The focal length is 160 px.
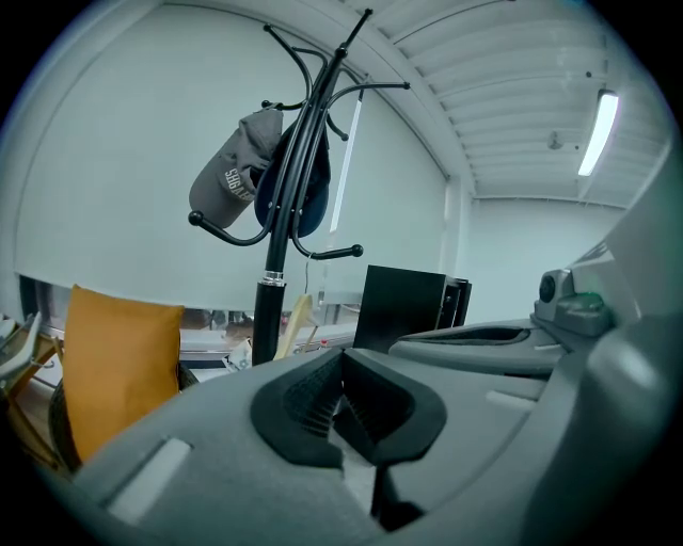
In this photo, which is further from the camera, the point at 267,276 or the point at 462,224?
the point at 462,224

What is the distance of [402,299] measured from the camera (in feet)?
2.02

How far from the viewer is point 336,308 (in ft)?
4.84

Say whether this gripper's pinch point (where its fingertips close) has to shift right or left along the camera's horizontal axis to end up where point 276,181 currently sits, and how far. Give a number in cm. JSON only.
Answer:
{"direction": "left", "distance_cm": 12.0}

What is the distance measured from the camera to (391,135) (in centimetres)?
110.7

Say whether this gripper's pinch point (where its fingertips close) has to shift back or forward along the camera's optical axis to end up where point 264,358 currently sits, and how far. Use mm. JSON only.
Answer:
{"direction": "forward", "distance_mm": 151}

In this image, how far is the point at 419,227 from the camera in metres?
1.51

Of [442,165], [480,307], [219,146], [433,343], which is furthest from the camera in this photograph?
[480,307]

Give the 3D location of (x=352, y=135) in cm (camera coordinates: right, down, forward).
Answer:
(7.3, -89.6, 87.7)

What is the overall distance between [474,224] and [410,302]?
2963 mm

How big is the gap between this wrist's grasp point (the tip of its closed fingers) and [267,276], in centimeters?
20.7

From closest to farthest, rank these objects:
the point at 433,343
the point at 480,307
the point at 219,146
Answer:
the point at 433,343
the point at 219,146
the point at 480,307

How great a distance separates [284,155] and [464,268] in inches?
115.21

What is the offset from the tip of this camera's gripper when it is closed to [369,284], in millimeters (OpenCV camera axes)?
(124, 7, 636)

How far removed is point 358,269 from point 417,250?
0.85 meters

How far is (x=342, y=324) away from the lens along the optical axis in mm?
1537

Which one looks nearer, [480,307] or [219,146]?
[219,146]

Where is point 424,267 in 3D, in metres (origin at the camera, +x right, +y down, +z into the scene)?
(0.912, -0.048, 1.665)

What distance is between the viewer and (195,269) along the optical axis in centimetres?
49.8

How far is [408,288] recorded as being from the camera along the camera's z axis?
603 mm

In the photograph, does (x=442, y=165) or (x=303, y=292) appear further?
(x=442, y=165)

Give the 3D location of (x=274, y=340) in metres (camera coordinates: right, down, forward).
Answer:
(-0.123, 0.128, 0.271)

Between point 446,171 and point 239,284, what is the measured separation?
2.79 m

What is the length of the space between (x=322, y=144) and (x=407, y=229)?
1238mm

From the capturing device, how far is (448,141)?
4.653 ft

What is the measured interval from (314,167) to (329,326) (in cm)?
135.3

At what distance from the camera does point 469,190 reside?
2219 millimetres
